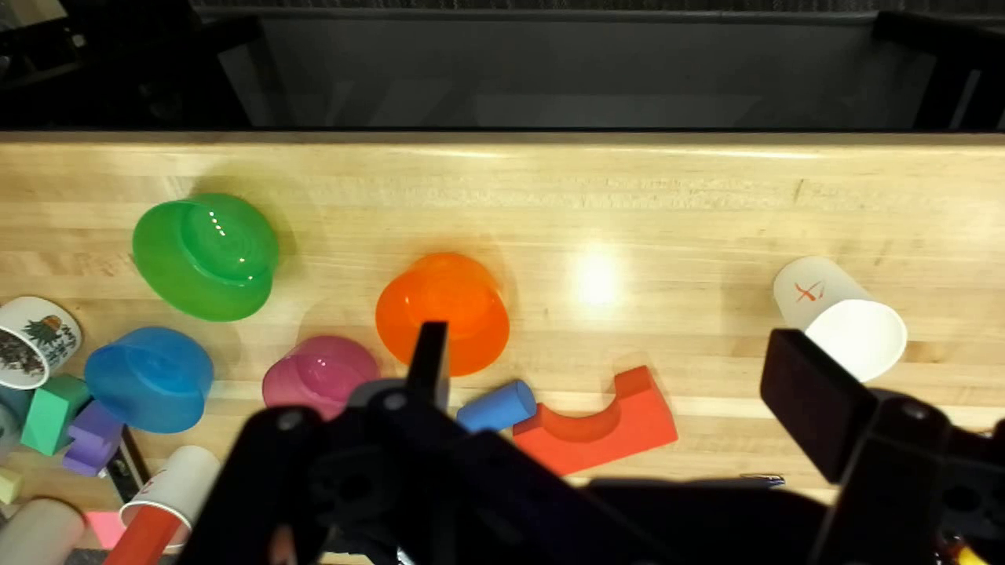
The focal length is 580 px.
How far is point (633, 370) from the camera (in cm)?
57.3
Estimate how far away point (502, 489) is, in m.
0.083
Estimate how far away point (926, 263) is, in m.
0.493
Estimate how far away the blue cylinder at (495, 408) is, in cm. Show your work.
Physical span ≈ 3.7 cm
Edge pixels: (489, 393), (504, 428)
Span in the image = √((504 - 489)² + (428 - 393)²) = 38 px
Depth = focal length · physical span / span in the image = 580 · 3.7 / 38 = 56.5 cm
